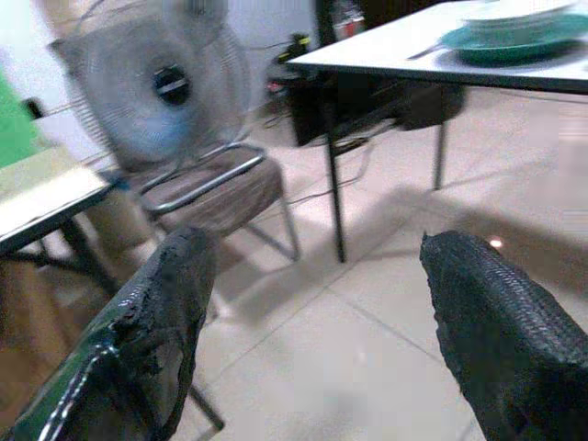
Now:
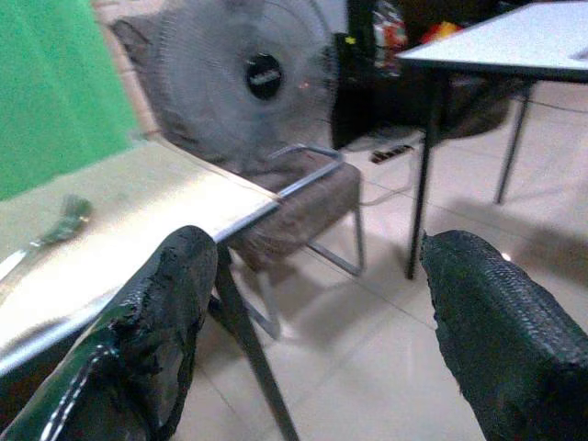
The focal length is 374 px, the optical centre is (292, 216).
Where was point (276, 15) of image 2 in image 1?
[180, 31]
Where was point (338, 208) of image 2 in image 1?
[259, 198]
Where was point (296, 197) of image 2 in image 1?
[216, 189]
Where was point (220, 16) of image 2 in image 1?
[128, 35]
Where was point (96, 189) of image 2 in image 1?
out of view
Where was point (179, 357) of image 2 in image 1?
on the gripper
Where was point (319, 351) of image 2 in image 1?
[250, 327]
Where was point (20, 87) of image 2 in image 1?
out of view
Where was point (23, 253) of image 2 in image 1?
out of view
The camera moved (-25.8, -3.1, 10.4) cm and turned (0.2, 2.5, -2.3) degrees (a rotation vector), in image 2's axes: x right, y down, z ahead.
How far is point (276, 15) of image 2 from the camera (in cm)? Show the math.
Match in image 1: (180, 31)
Lens distortion: small
Without the rotation = (180, 31) rotated by (-0.2, -2.5, 2.3) degrees = (170, 25)
Shift in x = 170 - 276 = -106 px
Pixels from centre = 170 - 292 = -122 px
Depth = (focal length · move right - pixels from centre · move ahead) / shift = (374 · (-25.8) - (-122) · 10.4) / (-106) = (-9649.2 - (-1268.8)) / (-106) = -8380.4 / (-106) = 79.1 cm
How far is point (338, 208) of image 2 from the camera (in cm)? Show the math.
Match in image 1: (259, 198)
Lens distortion: small
Without the rotation = (259, 198) rotated by (-0.2, -2.5, 2.3) degrees = (243, 198)
Shift in x = 243 - 338 = -95 px
Pixels from centre = 243 - 292 = -49 px
Depth = (focal length · move right - pixels from centre · move ahead) / shift = (374 · (-25.8) - (-49) · 10.4) / (-95) = (-9649.2 - (-509.6)) / (-95) = -9139.6 / (-95) = 96.2 cm
